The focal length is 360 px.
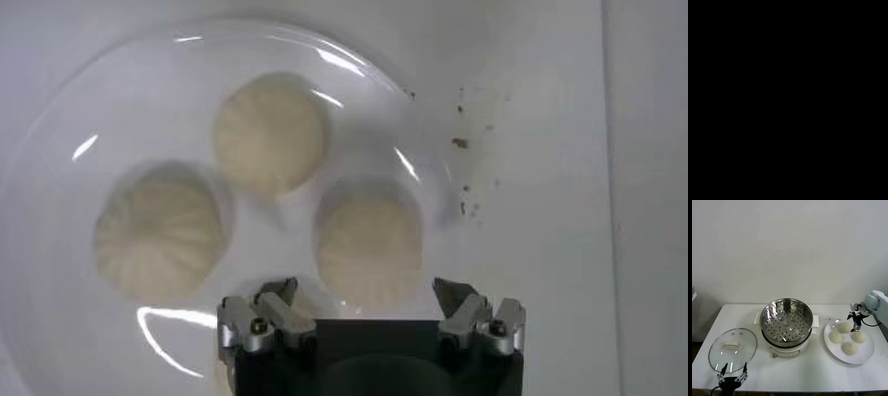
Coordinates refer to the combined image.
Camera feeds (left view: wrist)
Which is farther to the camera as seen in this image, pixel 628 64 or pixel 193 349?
pixel 628 64

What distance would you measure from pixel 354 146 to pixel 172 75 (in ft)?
0.440

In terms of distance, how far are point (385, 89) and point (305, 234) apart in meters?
0.122

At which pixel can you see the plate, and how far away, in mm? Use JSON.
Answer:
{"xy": [59, 162], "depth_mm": 236}

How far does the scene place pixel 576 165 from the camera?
0.303 m

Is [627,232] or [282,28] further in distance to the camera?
[627,232]

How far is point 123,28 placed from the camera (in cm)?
25.1

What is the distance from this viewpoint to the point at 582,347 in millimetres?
299

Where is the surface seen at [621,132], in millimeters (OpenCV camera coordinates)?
(240, -57, 307)

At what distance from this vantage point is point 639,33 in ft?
0.995

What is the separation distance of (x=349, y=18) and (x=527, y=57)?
0.153 m

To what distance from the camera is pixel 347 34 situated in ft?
0.901

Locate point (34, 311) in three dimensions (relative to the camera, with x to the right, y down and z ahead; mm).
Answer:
(-199, 73, 233)

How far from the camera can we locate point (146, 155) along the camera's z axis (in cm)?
24.4

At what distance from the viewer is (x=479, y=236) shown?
0.285m

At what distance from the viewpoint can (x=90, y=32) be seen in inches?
9.76
